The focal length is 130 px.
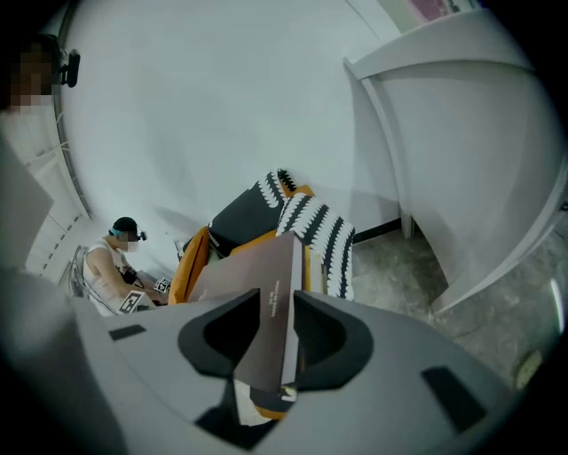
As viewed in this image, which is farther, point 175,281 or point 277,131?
point 175,281

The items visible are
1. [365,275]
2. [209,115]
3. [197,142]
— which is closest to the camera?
[209,115]

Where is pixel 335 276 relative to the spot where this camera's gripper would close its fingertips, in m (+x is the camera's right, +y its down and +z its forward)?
(0.142, 0.060, 0.178)

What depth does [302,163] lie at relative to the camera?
0.475m

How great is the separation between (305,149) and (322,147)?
0.198 feet

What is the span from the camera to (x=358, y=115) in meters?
0.310

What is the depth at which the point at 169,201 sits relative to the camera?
73.5cm

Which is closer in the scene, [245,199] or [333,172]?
[333,172]

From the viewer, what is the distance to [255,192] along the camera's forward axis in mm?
537

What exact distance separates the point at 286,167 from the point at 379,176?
1.252ft

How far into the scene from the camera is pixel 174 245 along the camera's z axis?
1.168 m

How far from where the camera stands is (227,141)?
1.469ft

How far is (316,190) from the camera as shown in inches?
21.70

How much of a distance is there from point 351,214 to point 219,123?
69.6 centimetres

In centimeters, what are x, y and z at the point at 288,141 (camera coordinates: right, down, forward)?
(4.3, -30.2, 42.4)

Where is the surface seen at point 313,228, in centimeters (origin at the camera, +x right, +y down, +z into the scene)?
(9.5, 0.3, 33.6)

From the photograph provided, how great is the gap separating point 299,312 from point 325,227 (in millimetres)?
305

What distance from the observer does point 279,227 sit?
1.318 ft

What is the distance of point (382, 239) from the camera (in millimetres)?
656

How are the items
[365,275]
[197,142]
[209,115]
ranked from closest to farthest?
[209,115] < [197,142] < [365,275]

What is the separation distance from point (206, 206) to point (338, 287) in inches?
29.31

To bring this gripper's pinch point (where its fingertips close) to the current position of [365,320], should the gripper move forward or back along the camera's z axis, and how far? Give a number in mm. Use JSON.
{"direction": "back", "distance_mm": 55}

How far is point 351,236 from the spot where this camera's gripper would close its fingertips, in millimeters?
401

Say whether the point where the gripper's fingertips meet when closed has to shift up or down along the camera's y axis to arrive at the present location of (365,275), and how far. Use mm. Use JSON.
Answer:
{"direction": "down", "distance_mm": 198}

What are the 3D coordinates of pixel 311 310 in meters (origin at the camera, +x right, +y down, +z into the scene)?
(0.022, 0.051, 0.074)

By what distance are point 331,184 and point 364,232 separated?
380 millimetres
